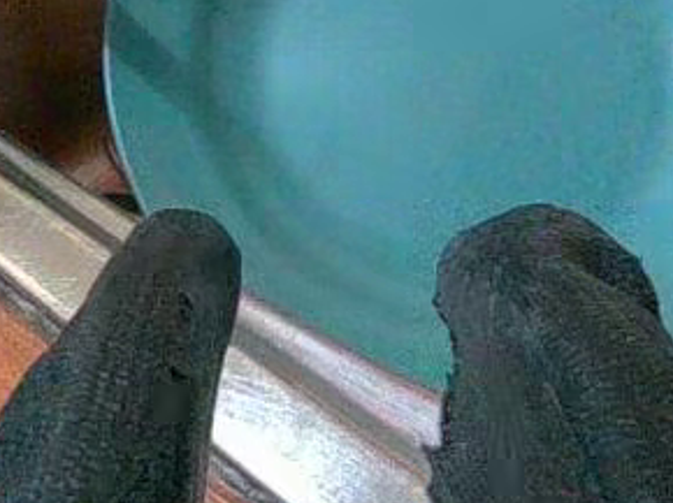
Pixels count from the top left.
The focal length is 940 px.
### depth of the point at (177,272)
8.8 cm

### Give me the range from the camera to the point at (198,246).
9.5 cm

### How far does the camera sit from the point at (555,390)?
7.6 cm

### I'd like to know the distance between the point at (616,181) and the point at (555,390).
24.3 cm

### Please tell me the depth of the point at (333,22) as seen from the camera.
29.6 cm

### Length of the straight line joining the point at (177,272) and the point at (198,246)?
0.7 cm

